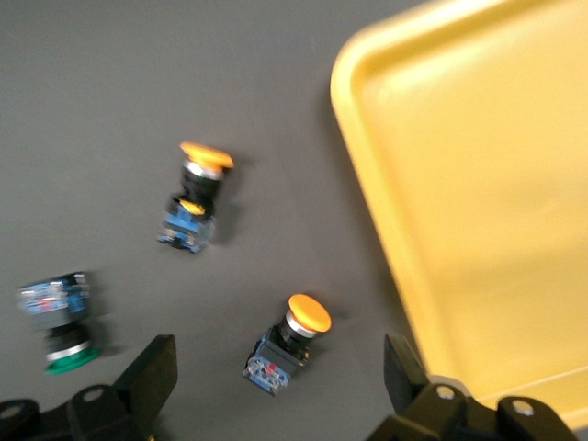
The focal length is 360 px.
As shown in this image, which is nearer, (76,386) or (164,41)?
(164,41)

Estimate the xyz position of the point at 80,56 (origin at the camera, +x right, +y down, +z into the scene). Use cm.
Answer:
(-17.6, -13.4, 28.6)

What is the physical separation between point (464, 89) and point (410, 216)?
4.14 inches

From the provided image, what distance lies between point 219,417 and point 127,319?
4.87 inches

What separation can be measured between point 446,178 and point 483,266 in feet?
0.261

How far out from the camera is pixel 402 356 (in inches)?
4.99

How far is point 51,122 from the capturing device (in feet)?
0.968

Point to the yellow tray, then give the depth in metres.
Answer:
(477, 183), 0.280 metres

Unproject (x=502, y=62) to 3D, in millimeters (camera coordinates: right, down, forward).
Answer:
(155, -120, 266)

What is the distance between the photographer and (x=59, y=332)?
295mm

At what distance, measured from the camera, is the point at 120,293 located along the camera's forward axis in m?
0.314

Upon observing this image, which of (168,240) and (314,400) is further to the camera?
(314,400)

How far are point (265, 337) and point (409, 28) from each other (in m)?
0.256

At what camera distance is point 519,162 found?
276mm

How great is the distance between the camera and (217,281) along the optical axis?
307mm

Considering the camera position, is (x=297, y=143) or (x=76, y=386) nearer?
(x=297, y=143)

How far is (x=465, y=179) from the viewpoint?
0.920ft

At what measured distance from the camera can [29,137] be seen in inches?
11.73
